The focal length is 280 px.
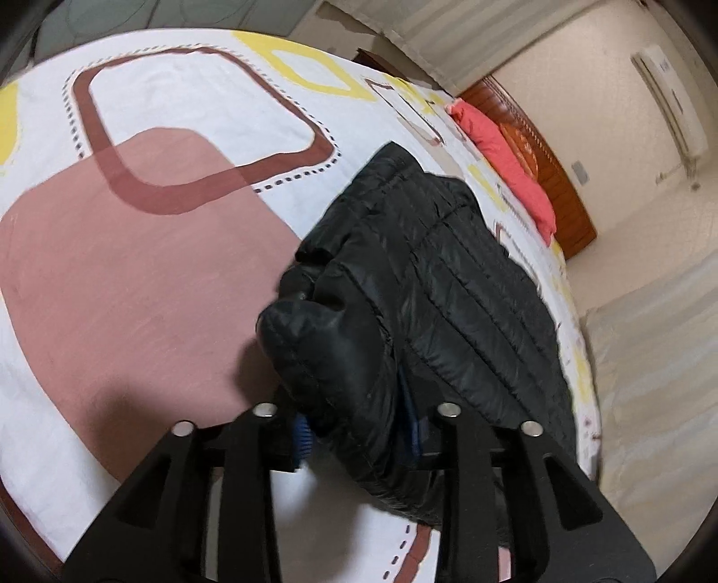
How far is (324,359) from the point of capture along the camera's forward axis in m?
0.09

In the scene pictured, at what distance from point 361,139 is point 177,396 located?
321 millimetres

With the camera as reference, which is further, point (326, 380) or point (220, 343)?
point (220, 343)

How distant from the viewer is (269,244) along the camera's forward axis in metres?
0.16

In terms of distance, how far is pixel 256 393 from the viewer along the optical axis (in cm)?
11.7

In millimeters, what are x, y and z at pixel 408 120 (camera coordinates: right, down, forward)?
(105, -362, 499)

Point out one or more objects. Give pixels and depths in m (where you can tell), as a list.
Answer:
- patterned bedsheet (148, 278): 0.103 m
- black quilted jacket (431, 278)
- wooden headboard (561, 188): 1.400 m
- coral pillow (507, 165): 1.139 m

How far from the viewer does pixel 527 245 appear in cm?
74.5

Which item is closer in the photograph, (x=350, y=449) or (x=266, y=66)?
(x=350, y=449)

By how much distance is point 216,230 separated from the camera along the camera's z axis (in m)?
0.14

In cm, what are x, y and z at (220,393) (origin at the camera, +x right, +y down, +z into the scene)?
(-6.1, 4.5, 10.6)

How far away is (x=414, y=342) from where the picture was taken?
156 mm

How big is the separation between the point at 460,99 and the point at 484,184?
98.1cm

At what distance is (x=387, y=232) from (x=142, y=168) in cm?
16.2

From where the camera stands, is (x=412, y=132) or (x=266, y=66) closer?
(x=266, y=66)

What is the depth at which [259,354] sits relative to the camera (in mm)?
126

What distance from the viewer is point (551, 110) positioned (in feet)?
3.88

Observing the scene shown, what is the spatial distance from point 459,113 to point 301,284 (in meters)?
1.42
